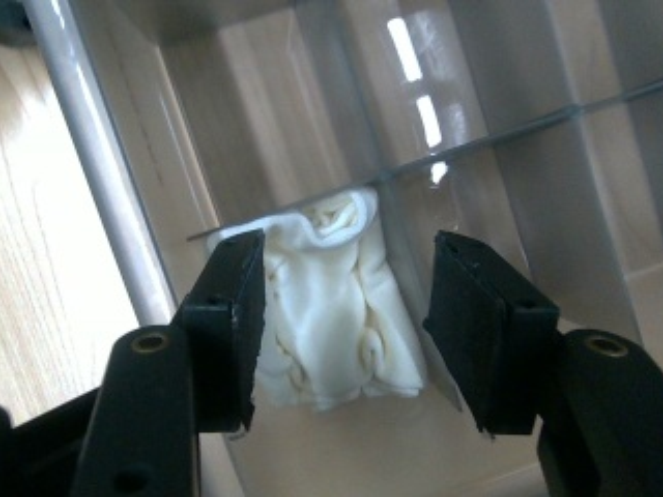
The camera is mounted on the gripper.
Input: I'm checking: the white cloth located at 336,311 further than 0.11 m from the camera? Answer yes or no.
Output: Yes
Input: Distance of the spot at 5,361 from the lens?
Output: Roughly 0.16 m
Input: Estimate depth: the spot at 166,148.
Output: Roughly 0.13 m
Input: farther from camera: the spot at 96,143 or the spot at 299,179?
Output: The spot at 299,179
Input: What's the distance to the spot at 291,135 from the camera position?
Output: Roughly 0.17 m
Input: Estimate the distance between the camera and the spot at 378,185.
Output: Roughly 0.18 m
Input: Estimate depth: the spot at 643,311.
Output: Roughly 0.17 m
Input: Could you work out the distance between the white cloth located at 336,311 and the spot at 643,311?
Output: Roughly 0.11 m
